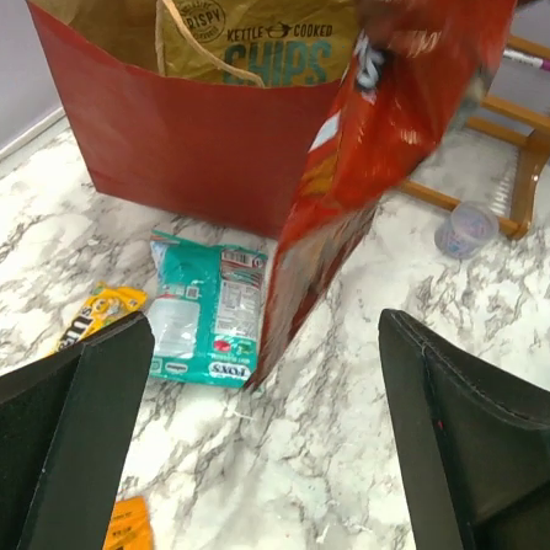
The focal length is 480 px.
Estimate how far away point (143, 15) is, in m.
0.483
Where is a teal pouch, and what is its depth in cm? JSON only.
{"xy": [204, 310], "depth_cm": 50.0}
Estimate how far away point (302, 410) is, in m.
0.504
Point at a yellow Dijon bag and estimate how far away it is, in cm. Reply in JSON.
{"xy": [240, 21], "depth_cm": 44.2}
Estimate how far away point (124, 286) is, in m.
0.535
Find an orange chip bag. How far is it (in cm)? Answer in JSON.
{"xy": [399, 101], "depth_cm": 21.3}
